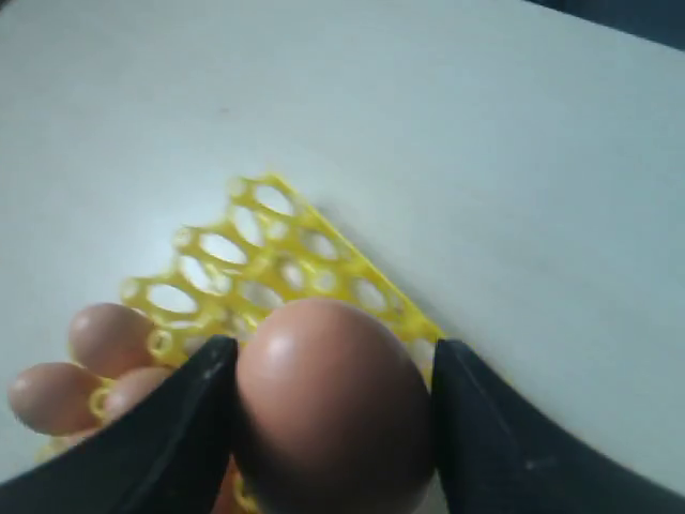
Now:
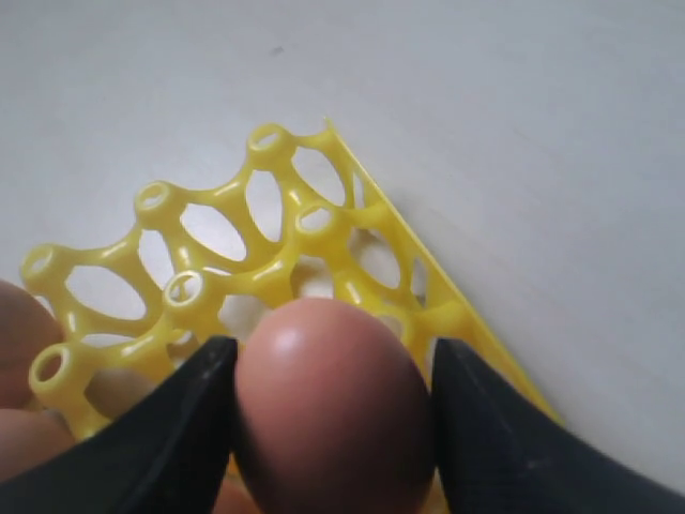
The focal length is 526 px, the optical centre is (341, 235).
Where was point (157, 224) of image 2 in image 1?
[189, 252]
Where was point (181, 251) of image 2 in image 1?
[208, 264]
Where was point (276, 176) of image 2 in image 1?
[249, 208]
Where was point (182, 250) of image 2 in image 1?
[209, 264]
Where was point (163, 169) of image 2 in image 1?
[174, 215]
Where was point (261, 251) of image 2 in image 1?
[253, 254]
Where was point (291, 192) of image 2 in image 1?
[261, 215]
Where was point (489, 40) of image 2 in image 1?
[363, 82]
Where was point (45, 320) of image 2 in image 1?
[142, 322]
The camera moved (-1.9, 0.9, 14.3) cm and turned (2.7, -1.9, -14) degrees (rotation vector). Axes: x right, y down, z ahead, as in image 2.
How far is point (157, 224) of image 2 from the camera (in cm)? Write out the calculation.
In image 1: (189, 252)
Lens distortion: small
With the camera's turn undone = (189, 252) rotated by (-2.7, 1.9, 14) degrees = (205, 241)
Shift in x = 205 - 157 = 48 px
Pixels from centre = 205 - 341 = -136 px
Depth = (focal length · move right - pixels from centre · move ahead) / shift = (526 · (-1.9) - (-136) · 14.3) / 48 = (-999.4 - (-1944.8)) / 48 = 945.4 / 48 = 19.7 cm
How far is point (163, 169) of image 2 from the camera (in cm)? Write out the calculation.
In image 1: (174, 215)
Lens distortion: small
With the camera's turn undone = (174, 215) rotated by (-2.7, 1.9, 14) degrees = (200, 202)
Shift in x = 200 - 163 = 37 px
Pixels from centre = 200 - 341 = -141 px
Depth = (focal length · move right - pixels from centre · move ahead) / shift = (526 · (-1.9) - (-141) · 14.3) / 37 = (-999.4 - (-2016.3)) / 37 = 1016.9 / 37 = 27.5 cm
